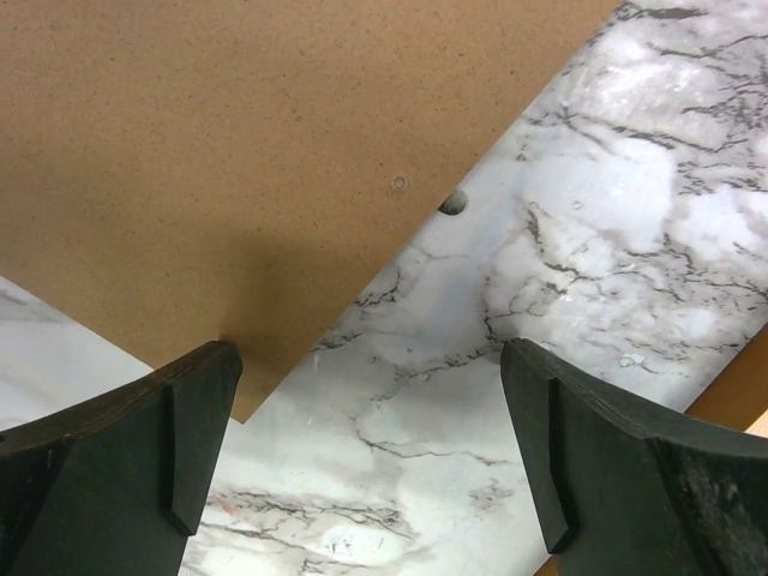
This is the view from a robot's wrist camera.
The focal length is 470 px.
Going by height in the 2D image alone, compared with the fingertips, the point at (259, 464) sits lower.
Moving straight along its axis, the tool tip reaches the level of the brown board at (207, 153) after 0.029 metres.
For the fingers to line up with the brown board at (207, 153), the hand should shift 0.042 metres to the left.
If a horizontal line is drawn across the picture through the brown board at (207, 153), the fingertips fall below it.
